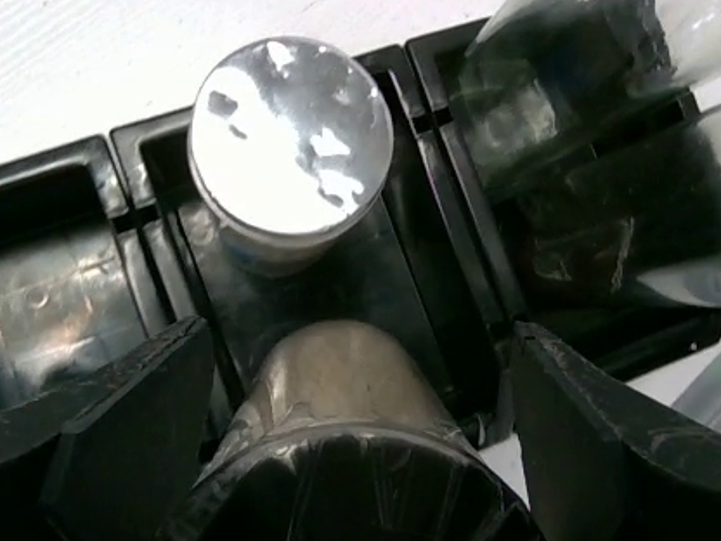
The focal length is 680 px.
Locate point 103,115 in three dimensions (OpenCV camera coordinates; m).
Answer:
(-0.123, -0.075, 0.329)

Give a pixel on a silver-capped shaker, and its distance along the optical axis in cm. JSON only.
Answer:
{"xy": [338, 522], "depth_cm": 8.7}

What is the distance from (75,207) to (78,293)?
0.152ft

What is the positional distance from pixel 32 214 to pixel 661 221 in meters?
0.24

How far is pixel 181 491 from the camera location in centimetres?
12.2

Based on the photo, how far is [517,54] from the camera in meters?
0.22

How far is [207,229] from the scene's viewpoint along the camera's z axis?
12.88 inches

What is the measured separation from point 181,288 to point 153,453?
5.96 inches

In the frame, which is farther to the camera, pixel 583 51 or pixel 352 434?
pixel 583 51

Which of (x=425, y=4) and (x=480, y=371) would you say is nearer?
(x=480, y=371)

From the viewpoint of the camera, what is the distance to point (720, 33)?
0.16 metres

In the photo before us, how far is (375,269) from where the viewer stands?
338mm

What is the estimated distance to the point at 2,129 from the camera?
32.1 cm

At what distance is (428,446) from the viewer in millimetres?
89

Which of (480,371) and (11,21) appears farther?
(11,21)

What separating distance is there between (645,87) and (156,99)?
0.768ft

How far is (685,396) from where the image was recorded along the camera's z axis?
36.4 centimetres

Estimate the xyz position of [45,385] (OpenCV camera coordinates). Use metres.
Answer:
(-0.144, 0.053, 0.316)
